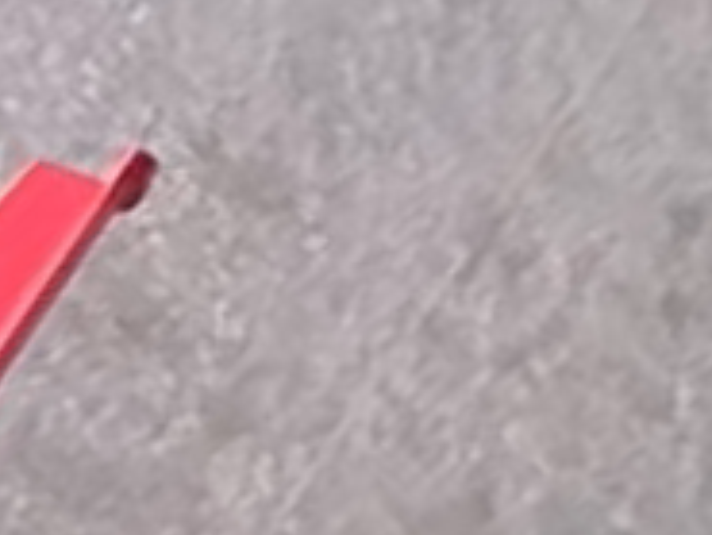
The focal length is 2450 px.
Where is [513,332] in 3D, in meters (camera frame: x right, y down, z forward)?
(0.094, 0.039, 1.496)

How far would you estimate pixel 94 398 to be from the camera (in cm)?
144.8

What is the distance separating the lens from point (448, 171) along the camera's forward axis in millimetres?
1558

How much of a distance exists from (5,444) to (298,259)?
0.217 meters

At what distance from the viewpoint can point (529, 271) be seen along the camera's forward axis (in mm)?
1521

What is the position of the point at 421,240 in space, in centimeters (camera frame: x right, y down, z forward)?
(4.0, -1.7, 152.8)

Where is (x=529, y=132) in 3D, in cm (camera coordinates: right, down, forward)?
(10.9, -8.6, 157.8)

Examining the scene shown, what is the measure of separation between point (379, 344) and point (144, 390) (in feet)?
0.474

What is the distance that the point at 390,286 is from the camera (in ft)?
4.937

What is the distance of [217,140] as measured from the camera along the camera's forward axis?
5.085ft

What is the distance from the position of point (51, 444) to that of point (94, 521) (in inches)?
2.25

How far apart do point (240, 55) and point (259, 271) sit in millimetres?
166

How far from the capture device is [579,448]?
1459mm

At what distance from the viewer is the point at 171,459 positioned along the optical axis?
142.9 centimetres

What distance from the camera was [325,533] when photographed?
4.643 ft

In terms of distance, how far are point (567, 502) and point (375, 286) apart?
178 mm

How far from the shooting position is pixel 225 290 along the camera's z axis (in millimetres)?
1497
